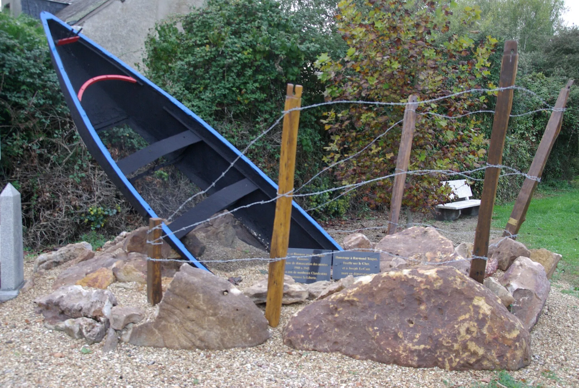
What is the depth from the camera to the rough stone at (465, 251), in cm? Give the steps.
Edge pixels: (454, 250), (472, 250)
True span parallel to the image plane ≈ 17.4 cm
Span in the image = 472 - 454 = 18 px
Focal length ≈ 440 px
Depth = focal length * true span / span in the image = 440 * 17.4 / 18 = 425.3 cm
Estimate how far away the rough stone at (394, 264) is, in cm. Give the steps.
Edge pixels: (379, 267), (408, 263)
True span parallel to the image plane ≈ 26.6 cm
Span in the image = sqrt((408 - 379)^2 + (267 - 263)^2) = 29 px
Depth = focal length * true span / span in the image = 440 * 26.6 / 29 = 403.6 cm
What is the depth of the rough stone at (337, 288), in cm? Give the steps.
Edge pixels: (316, 299), (354, 278)
True span parallel to the image plane ≈ 31.9 cm
Span in the image = sqrt((354 - 316)^2 + (299 - 278)^2) = 43 px
Depth = focal length * true span / span in the image = 440 * 31.9 / 43 = 326.4 cm
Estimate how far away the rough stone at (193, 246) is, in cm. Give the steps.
Edge pixels: (185, 235), (202, 254)
True span parallel to the image plane ≈ 27.2 cm
Span in the image = sqrt((202 - 185)^2 + (254 - 235)^2) = 25 px
Depth = focal length * true span / span in the image = 440 * 27.2 / 25 = 478.7 cm
